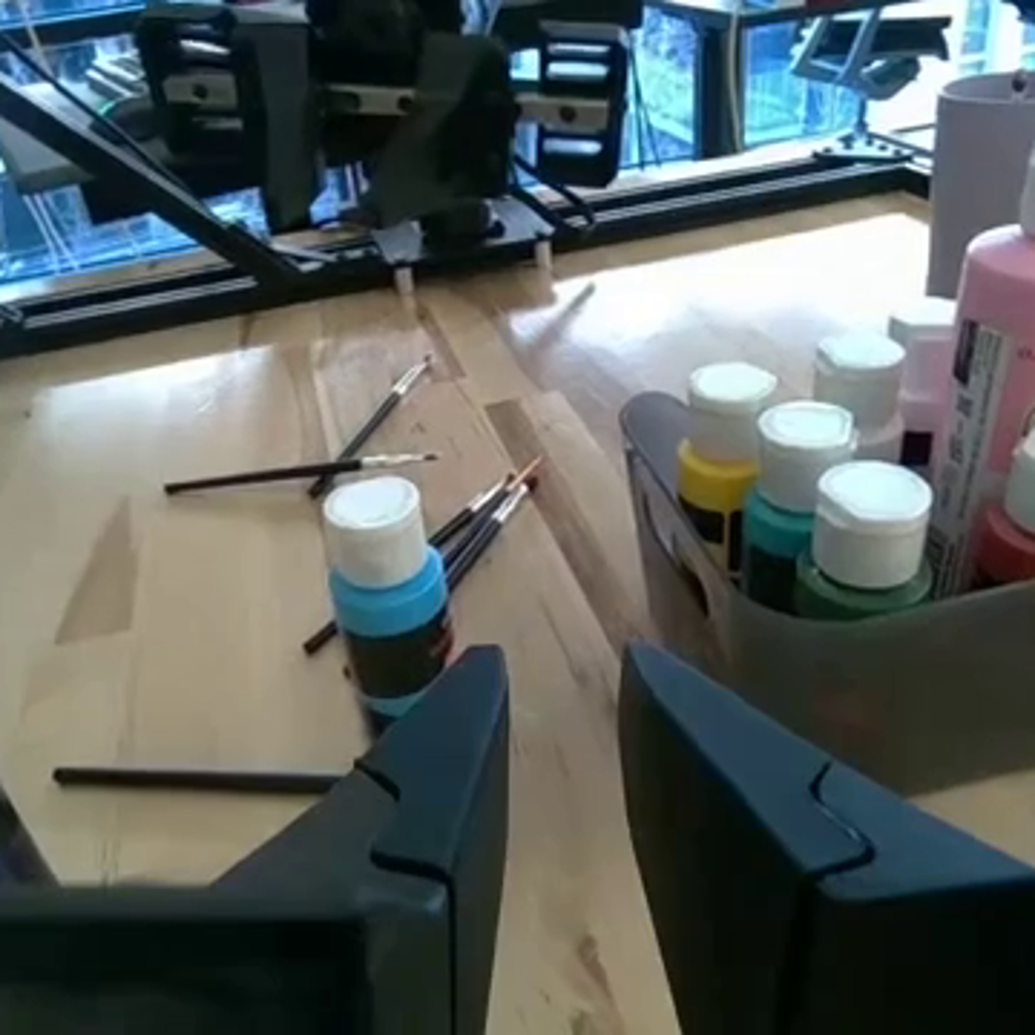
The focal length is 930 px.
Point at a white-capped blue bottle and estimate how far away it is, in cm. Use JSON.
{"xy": [389, 587], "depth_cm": 26.2}
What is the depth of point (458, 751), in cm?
7.5
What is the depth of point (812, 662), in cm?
23.8
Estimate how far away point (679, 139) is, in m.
3.061
